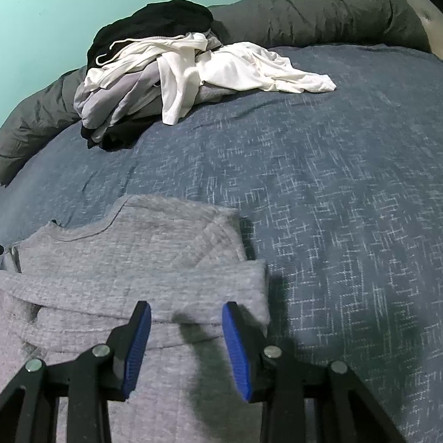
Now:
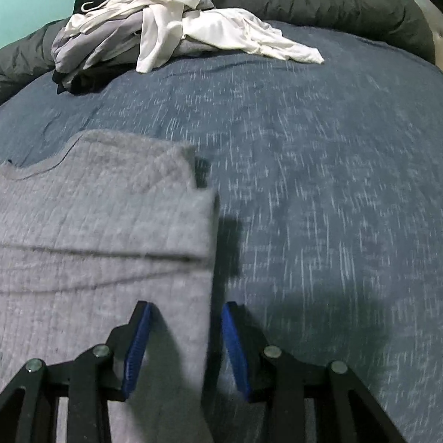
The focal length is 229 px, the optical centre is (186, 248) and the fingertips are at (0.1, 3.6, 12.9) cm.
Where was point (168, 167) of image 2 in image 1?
[218, 236]
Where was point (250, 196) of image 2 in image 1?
[292, 252]
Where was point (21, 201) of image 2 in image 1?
[73, 264]
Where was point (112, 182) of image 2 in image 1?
[165, 248]
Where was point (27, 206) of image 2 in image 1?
[81, 270]
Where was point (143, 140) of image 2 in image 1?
[188, 205]
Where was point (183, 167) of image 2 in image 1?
[232, 235]
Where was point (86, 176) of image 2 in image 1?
[137, 242]
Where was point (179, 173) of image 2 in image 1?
[228, 241]
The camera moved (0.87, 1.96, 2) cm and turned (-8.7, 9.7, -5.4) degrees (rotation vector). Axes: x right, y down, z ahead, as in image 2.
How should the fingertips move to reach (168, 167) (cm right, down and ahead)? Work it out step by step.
Match in image 1: (218, 236)
Lens distortion: too large to triangulate
Depth by eye ≈ 14.2 cm
Right of the camera ≈ -1.2 cm
Down from the camera ≈ -5.3 cm
From the fingertips = (right, down, depth) − fingertips = (-1.2, -5.3, 14.2) − (0.1, 3.6, 12.9) = (-1.3, -8.9, 1.3) cm
Between the fingers? no
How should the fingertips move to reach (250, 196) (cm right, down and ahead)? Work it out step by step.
Match in image 1: (292, 252)
Lens distortion: too large to triangulate
Depth by eye ≈ 14.5 cm
Right of the camera ≈ 4.3 cm
Down from the camera ≈ -3.5 cm
From the fingertips = (right, down, depth) − fingertips = (4.3, -3.5, 14.5) − (0.1, 3.6, 12.9) = (4.2, -7.1, 1.6) cm
Between the fingers? no
